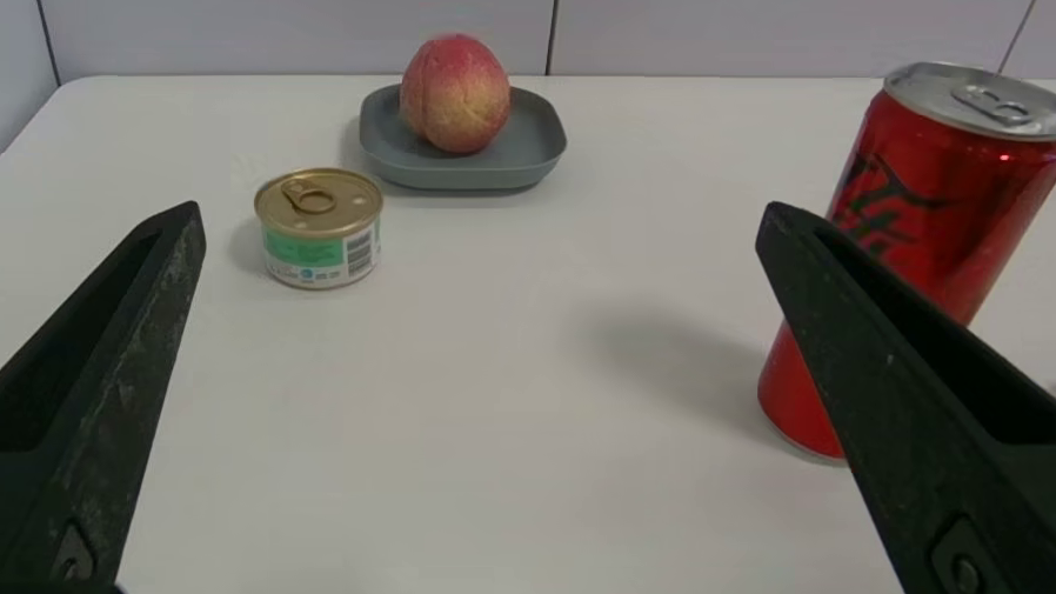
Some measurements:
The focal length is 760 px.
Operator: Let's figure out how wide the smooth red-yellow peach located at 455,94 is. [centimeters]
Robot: 7 cm
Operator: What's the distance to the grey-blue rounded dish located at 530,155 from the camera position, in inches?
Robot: 20 in
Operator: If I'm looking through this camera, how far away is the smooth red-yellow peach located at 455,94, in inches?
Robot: 19 in
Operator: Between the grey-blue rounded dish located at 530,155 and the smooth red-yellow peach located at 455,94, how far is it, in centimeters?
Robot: 7 cm
